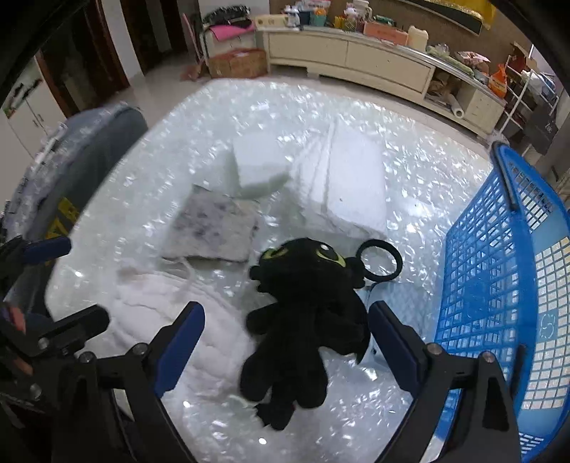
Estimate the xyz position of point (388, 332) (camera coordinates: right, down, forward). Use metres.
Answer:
(0.045, 0.039, 0.082)

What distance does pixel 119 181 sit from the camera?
0.835 feet

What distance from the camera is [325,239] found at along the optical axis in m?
0.21

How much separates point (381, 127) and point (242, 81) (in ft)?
1.00

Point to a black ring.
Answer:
[379,264]

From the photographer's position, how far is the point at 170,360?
0.07 metres

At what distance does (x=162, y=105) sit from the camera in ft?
3.94

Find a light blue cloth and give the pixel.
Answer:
(367, 296)

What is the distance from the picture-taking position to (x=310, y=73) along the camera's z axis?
1186 mm

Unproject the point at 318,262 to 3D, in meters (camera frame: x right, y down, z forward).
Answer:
(0.019, 0.012, 0.132)

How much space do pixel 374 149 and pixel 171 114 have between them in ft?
1.21

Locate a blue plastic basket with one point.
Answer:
(506, 285)

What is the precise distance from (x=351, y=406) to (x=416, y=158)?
31.8cm

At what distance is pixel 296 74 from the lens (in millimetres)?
1239

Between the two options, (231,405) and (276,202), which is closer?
(231,405)

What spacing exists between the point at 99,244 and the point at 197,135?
0.21 m

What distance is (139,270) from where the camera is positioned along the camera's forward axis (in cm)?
19.5

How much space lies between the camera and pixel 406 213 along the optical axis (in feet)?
0.72

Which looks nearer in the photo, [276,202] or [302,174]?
[302,174]

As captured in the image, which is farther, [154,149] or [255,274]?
[154,149]

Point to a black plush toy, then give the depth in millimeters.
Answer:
[310,321], 133 millimeters
